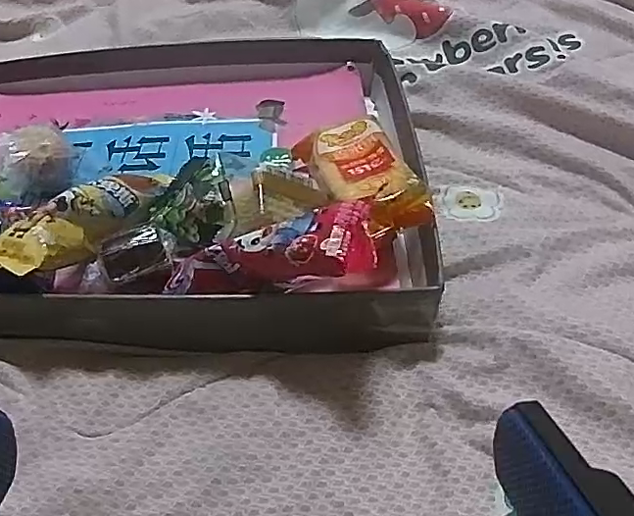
distance camera the spot at pixel (290, 406)
Report lengths in m.
approx. 0.23 m
Estimate the camera's range to the spot at pixel (551, 107). Report lengths in m.
approx. 0.35 m
Please determine whether the spot at pixel (545, 172) is closer to the camera than the spot at pixel (190, 309).
no
Taking depth into account, what's the distance between the spot at pixel (384, 512) and the spot at pixel (290, 406) in m?
approx. 0.06 m
For this image, determine the depth of the spot at pixel (182, 240). Report lengths in m.
approx. 0.28 m
What distance separates the spot at pixel (182, 240) from the spot at pixel (545, 172) in m?
approx. 0.21 m
How far is the spot at pixel (598, 72) from the spot at pixel (190, 309) in m?
approx. 0.31 m
